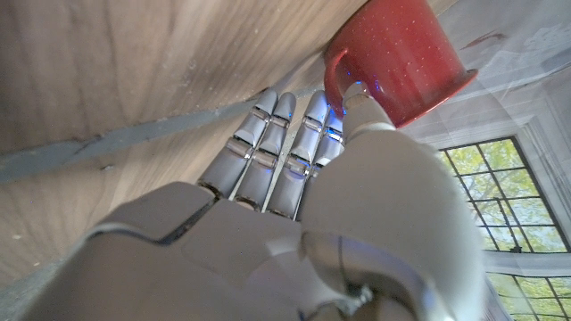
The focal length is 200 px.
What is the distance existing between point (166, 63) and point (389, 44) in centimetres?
12.8

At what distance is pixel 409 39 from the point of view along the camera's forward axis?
12.4 cm

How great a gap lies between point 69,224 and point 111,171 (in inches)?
2.87

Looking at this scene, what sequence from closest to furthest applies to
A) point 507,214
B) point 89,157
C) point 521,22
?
point 89,157 < point 521,22 < point 507,214

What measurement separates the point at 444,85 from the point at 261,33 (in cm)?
11.6

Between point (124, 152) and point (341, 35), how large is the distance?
149 millimetres

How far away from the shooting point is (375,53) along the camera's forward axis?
0.130 m

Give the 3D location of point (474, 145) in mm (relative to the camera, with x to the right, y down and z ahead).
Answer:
(411, -44, 440)

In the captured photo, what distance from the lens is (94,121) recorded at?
0.242 feet

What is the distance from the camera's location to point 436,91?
0.411ft

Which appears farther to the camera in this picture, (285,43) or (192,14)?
(285,43)

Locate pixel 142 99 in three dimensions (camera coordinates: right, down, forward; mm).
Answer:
(-59, -25, 79)

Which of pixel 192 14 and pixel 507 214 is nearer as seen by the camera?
pixel 192 14

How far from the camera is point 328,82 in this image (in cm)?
13.5

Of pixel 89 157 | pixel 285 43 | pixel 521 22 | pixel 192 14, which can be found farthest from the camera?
pixel 521 22

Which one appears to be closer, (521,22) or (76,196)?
(76,196)

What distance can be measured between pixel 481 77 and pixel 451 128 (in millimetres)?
102

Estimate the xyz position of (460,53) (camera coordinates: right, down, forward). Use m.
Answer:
(0.342, -0.209, 0.394)

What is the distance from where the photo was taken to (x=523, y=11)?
0.341 meters

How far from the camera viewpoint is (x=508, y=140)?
40.8 centimetres

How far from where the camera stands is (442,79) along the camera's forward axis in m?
0.124

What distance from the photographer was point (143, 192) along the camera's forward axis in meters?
0.188

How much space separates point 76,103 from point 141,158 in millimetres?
66
